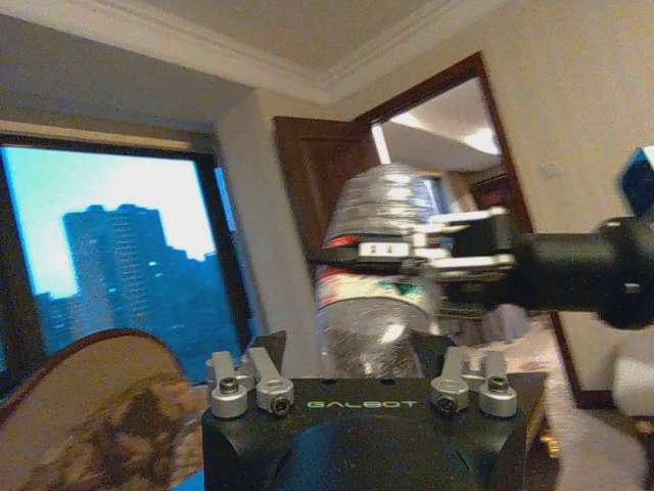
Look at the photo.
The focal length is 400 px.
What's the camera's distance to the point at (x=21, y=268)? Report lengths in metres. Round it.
Looks like 1.84 m.
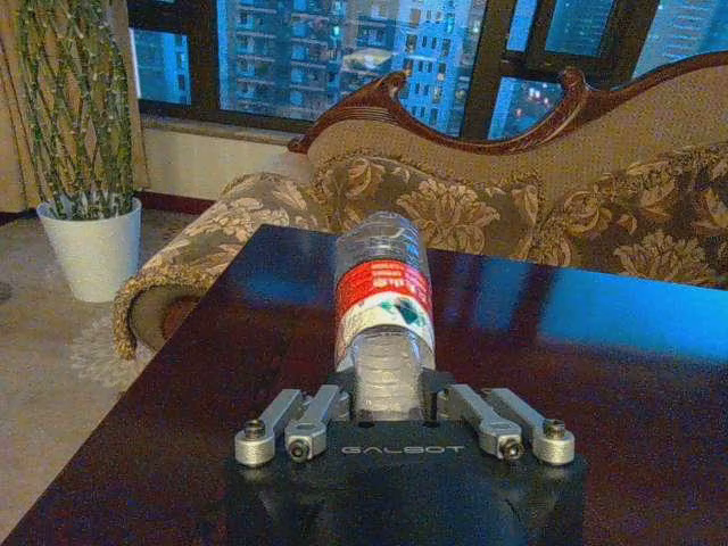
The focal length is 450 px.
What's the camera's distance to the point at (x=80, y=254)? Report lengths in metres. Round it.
Looks like 1.50 m.
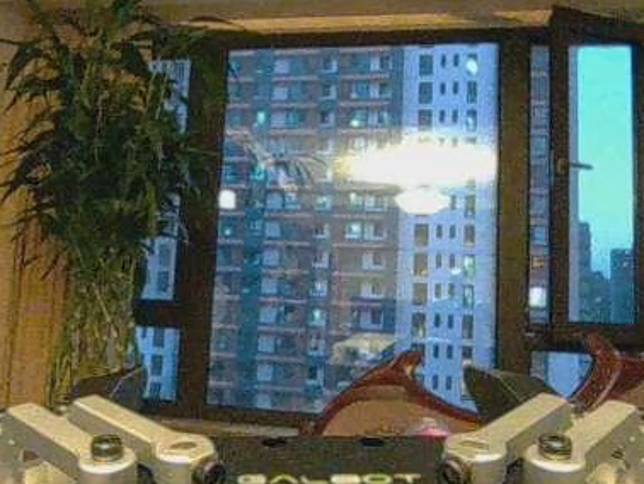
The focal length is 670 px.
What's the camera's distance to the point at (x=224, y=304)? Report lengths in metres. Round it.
Looks like 2.97 m.
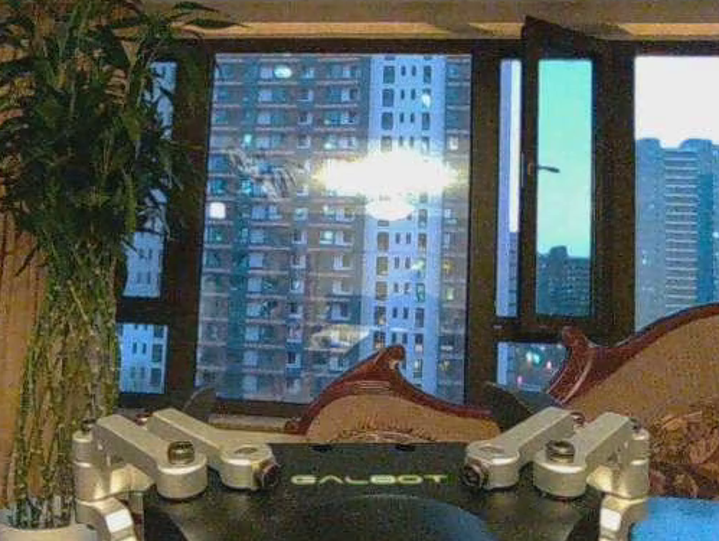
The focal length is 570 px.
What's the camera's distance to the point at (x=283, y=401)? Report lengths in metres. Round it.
Looks like 2.56 m.
